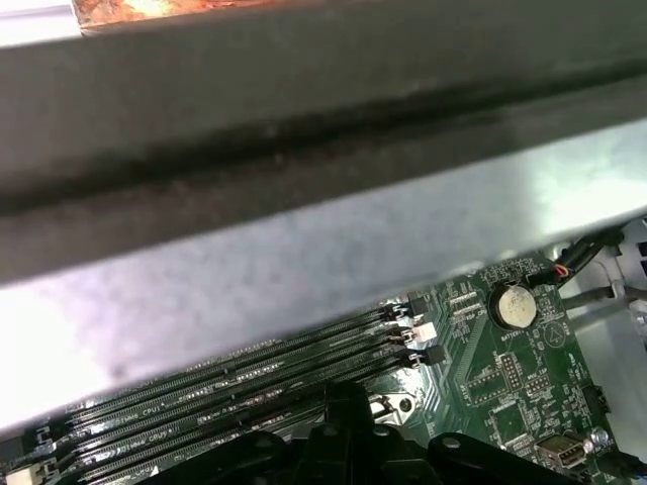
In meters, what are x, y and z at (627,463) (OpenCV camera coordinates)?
(0.138, 0.098, 0.179)

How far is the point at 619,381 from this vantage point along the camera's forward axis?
213 millimetres

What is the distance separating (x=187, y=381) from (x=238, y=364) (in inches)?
0.79

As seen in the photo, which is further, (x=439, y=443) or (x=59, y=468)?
(x=59, y=468)

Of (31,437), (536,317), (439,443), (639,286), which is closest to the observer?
(439,443)

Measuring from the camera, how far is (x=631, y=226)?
219mm

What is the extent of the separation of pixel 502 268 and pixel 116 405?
175 millimetres

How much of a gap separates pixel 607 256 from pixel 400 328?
0.487 feet

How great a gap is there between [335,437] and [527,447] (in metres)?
0.129

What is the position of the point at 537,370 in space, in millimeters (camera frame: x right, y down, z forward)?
(102, 59, 189)

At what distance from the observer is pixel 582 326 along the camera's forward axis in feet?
0.709

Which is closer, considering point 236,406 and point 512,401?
point 236,406

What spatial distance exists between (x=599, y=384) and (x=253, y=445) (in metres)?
0.202

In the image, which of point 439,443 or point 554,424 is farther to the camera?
point 554,424

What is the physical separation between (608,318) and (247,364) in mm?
197

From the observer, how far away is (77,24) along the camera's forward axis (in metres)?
0.193

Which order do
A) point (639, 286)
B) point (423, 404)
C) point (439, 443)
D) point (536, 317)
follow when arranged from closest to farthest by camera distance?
point (439, 443) → point (423, 404) → point (536, 317) → point (639, 286)

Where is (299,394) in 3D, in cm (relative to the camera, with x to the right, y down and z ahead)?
(-0.9, 6.0, 16.2)

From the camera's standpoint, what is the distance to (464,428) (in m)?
0.176

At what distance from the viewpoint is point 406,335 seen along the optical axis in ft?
0.548

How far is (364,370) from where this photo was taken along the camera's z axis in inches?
6.67

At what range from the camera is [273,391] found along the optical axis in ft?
0.527

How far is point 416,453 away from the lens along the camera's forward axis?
0.303 feet
